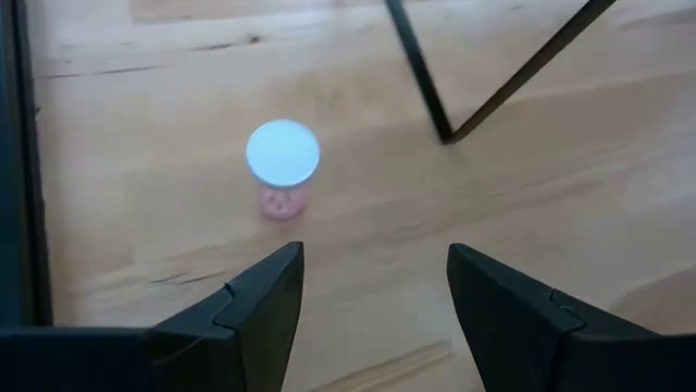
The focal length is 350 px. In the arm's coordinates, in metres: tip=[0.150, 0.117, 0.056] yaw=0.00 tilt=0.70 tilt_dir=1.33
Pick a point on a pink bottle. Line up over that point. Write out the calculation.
Pink bottle: pixel (282, 163)
Going straight down, the gripper lands at: (338, 285)
Gap right in the image ≈ -0.033 m
Gap up in the image ≈ 0.036 m
Image right, in the arm's axes = (cos(yaw), sin(yaw)) = (cos(0.00), sin(0.00)) = (1.000, 0.000)
Image up, in the arm's axes = (-sin(yaw), cos(yaw)) = (0.000, 1.000)
Move = gap right · image right + gap up · image up = -0.033 · (1.000, 0.000) + 0.036 · (0.000, 1.000) = (-0.033, 0.036) m
New position = tip + move = (0.150, 0.117) + (-0.033, 0.036) = (0.117, 0.153) m
Length of the move = √((-0.033)² + 0.036²) = 0.049 m
Lined up before the move (within 0.02 m)? 0.049 ≥ 0.02, so no
